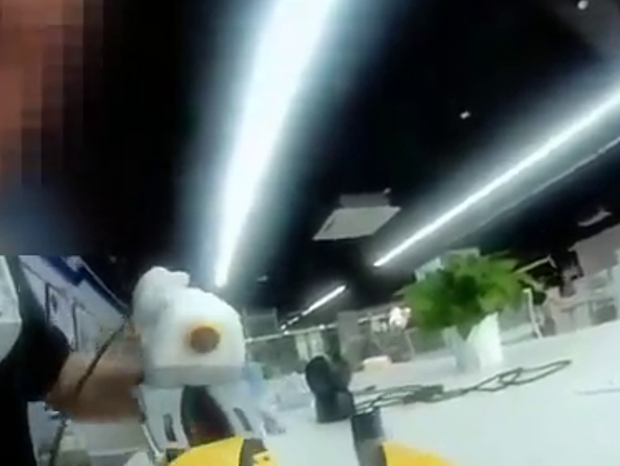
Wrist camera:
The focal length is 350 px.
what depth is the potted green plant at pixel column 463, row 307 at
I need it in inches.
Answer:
32.2 in.
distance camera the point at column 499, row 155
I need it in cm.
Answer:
361.8 cm.
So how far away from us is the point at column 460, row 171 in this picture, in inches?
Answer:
154.9 in.
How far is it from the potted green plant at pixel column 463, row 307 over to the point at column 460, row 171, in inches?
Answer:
139.7 in.
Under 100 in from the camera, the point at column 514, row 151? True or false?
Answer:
False.
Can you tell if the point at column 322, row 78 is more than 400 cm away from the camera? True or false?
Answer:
False.
